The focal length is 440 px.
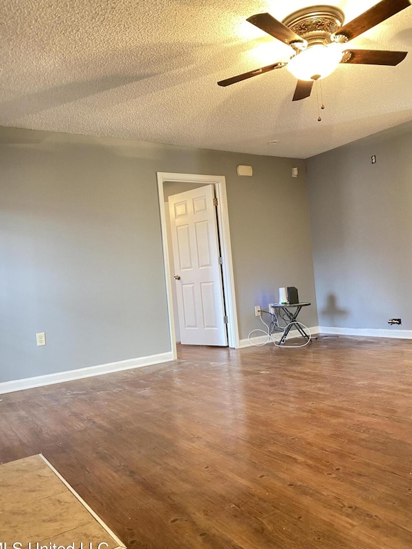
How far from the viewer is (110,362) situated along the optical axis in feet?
14.4

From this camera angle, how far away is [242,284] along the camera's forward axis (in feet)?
17.6

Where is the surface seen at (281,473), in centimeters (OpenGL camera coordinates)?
(31, -82, -181)

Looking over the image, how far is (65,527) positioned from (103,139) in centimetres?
375

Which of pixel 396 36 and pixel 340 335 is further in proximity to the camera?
pixel 340 335

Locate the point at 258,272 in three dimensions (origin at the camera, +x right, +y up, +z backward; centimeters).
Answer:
(65, 3, -549)

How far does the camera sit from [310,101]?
3.89m

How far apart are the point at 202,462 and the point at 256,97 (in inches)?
116

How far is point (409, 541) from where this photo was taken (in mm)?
1287

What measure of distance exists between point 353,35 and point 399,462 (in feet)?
7.06

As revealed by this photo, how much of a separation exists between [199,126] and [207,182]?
0.93 m

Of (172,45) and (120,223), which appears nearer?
(172,45)

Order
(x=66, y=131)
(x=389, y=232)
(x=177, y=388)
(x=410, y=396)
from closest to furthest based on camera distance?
(x=410, y=396) < (x=177, y=388) < (x=66, y=131) < (x=389, y=232)

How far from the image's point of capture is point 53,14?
2366 millimetres

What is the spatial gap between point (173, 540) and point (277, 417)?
4.11ft

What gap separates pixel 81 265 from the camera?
429cm

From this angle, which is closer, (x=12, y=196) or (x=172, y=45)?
(x=172, y=45)

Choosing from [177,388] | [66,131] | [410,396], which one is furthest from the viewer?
[66,131]

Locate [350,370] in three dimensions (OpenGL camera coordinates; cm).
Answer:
(117, -78, -358)

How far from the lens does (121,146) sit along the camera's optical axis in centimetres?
458

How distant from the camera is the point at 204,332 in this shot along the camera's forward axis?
219 inches

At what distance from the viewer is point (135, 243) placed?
4.63 meters

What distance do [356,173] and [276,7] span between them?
3170 millimetres
